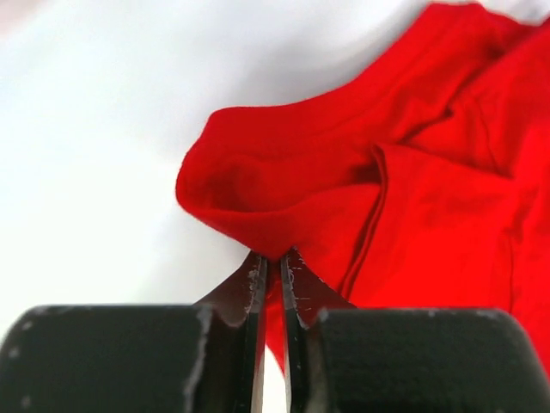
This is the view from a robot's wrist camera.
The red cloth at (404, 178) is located 8 centimeters from the end effector's fingertips.
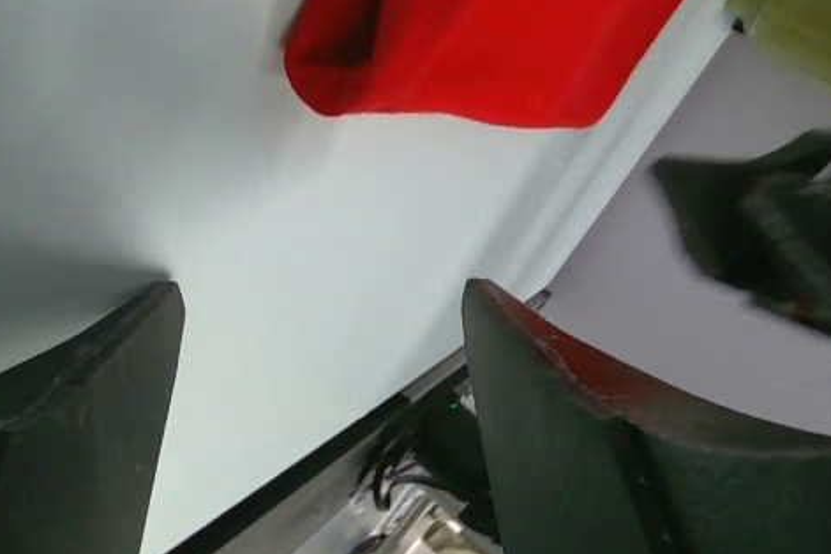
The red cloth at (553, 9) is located 11 centimeters from the end effector's fingertips.
